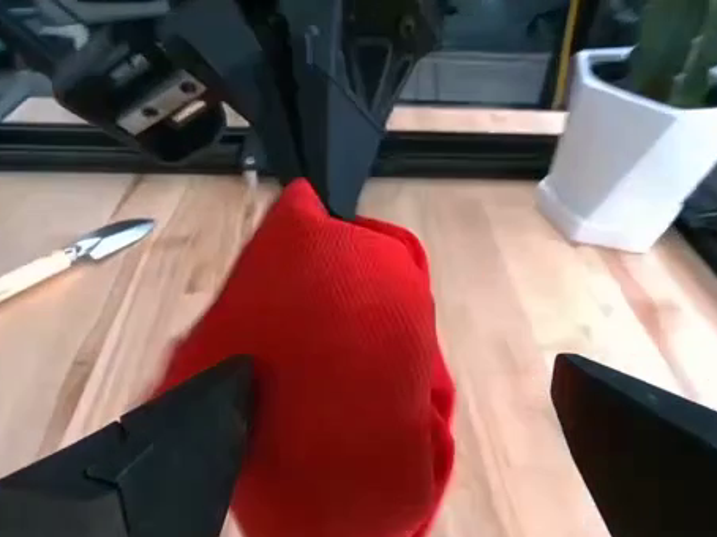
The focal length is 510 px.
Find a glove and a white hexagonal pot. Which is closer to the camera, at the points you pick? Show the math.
Glove: at (321, 308), depth: about 10.4 cm
White hexagonal pot: at (641, 149), depth: about 39.3 cm
Depths: 10.4 < 39.3
Closer to the camera: glove
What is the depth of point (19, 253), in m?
0.42
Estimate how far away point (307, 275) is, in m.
0.11
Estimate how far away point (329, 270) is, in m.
0.10
